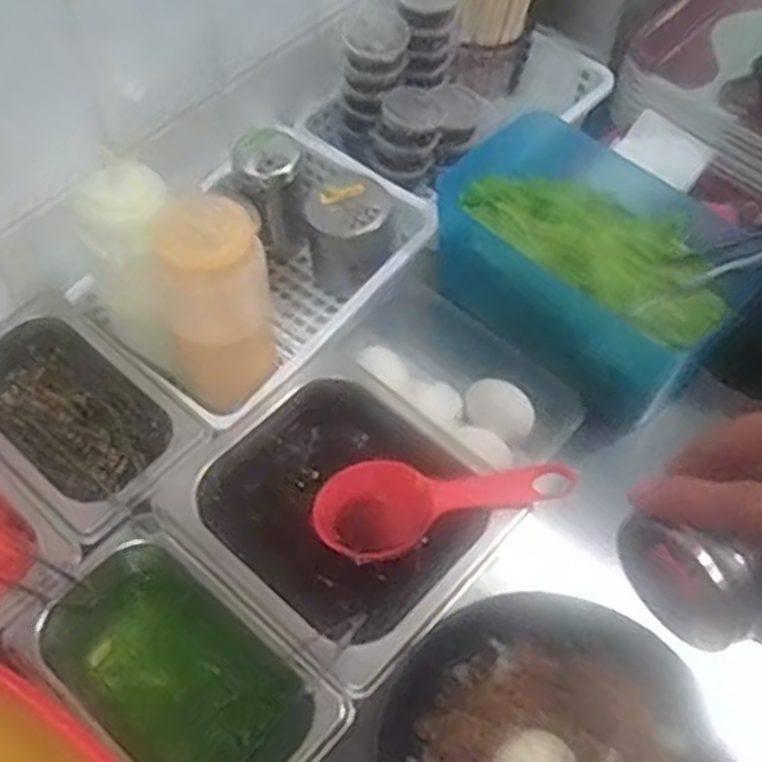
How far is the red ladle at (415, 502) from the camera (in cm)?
55.4
